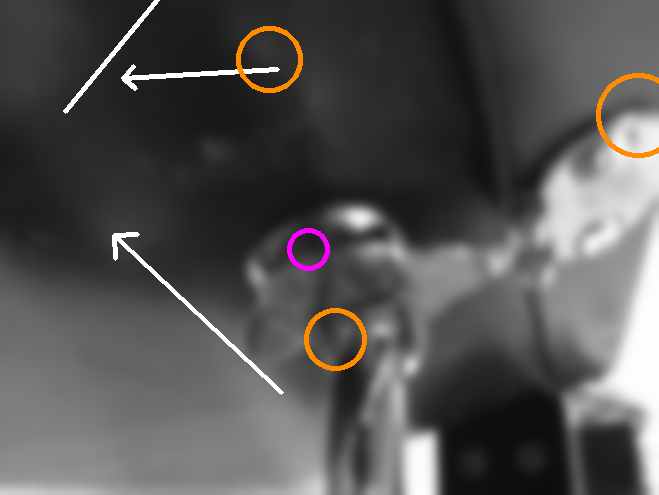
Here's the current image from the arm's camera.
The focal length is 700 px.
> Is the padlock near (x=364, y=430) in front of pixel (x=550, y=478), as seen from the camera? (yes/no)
yes
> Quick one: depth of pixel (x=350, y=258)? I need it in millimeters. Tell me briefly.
The z-distance from the camera to pixel (x=350, y=258) is 70 millimeters.
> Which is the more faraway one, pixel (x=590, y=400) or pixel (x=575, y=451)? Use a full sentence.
From the camera's viewpoint, the farther of pixel (x=590, y=400) and pixel (x=575, y=451) is pixel (x=590, y=400).
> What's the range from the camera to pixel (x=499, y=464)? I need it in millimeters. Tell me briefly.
The image puts pixel (x=499, y=464) at a depth of 202 millimeters.
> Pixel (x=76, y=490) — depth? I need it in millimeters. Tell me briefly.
Looking through the camera, pixel (x=76, y=490) is about 182 millimeters away.
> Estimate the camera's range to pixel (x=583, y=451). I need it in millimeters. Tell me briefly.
Pixel (x=583, y=451) is at a depth of 199 millimeters.
